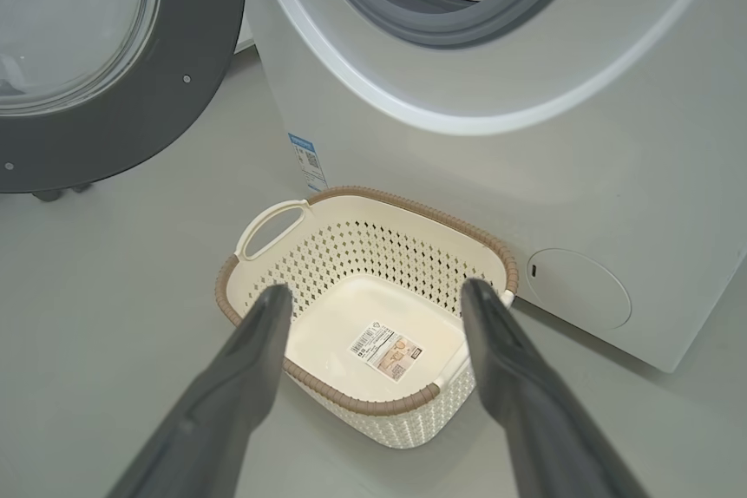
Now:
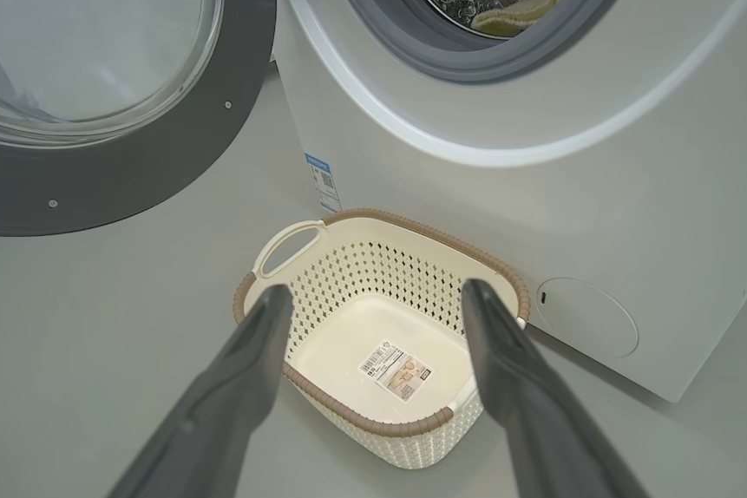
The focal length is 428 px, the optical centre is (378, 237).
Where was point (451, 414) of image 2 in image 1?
[438, 390]
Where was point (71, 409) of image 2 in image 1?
[60, 400]
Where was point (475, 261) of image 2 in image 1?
[463, 235]
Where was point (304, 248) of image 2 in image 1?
[289, 229]
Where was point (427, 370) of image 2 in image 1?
[418, 349]
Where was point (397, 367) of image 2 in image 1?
[388, 347]
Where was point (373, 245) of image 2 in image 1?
[360, 224]
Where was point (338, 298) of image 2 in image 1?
[327, 279]
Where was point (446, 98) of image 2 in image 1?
[426, 66]
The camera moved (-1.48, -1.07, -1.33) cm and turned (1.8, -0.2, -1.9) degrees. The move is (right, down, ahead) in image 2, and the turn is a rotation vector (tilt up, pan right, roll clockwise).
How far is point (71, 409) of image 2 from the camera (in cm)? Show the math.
In image 1: (60, 400)
Lens distortion: too large to triangulate
Estimated depth ≈ 56.0 cm
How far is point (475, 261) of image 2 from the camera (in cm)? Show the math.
In image 1: (463, 235)
Lens distortion: small
With the camera's turn undone = (463, 235) rotated by (-1.8, 0.2, 1.9) degrees = (464, 251)
Disparity in x = 464 − 475 = -11 px
Pixels from centre = 464 − 378 = 86 px
Depth = (focal length × move right − pixels from centre × move ahead) ÷ disparity = (428 × (-1.48) − 86 × (-1.33)) ÷ (-11) = (-633.44 − (-114.38)) ÷ (-11) = -519.06 ÷ (-11) = 47.2 cm
